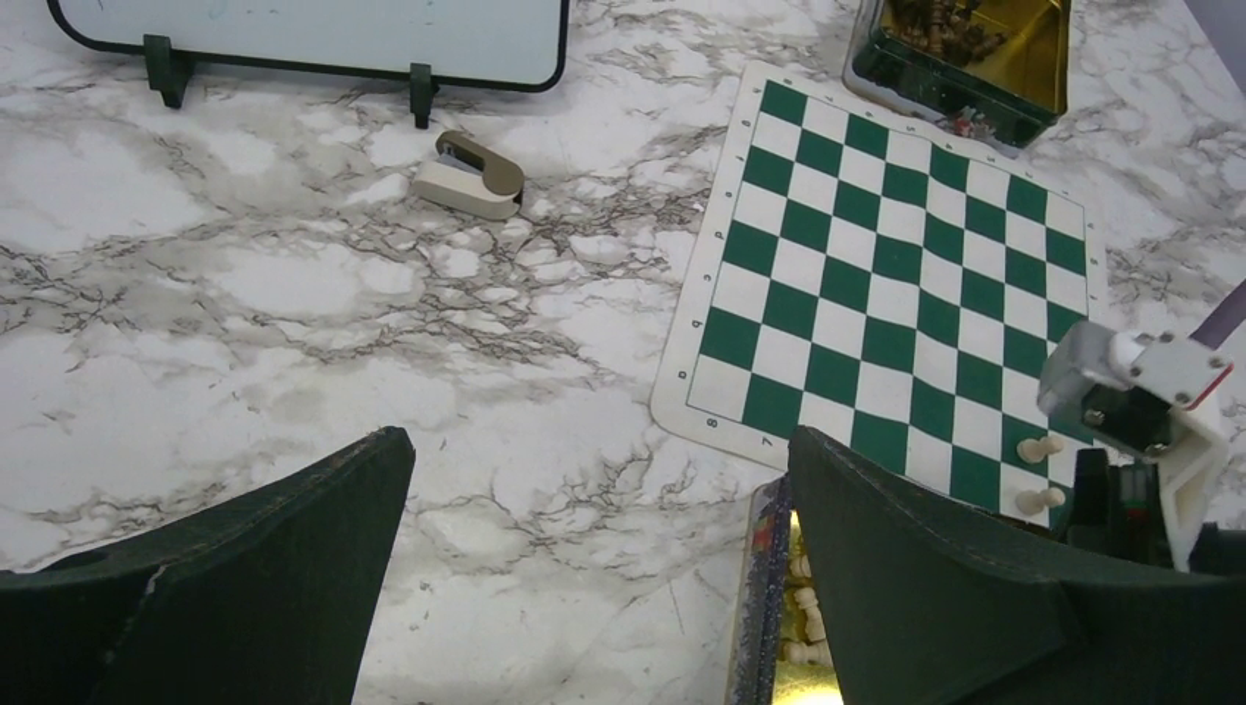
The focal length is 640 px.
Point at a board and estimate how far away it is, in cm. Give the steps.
Pixel: (491, 43)
Endpoints: (84, 45), (564, 45)
Apparent size = 564 − 84 = 480 px
Real size ≈ 28.7 cm
Distance from the camera = focal length × real size / apparent size = 640 × 28.7 / 480 = 38.3 cm
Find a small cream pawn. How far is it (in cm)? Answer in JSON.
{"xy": [1032, 448], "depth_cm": 42.8}
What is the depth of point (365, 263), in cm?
38.7
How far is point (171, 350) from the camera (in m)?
0.34
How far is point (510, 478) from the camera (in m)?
0.36
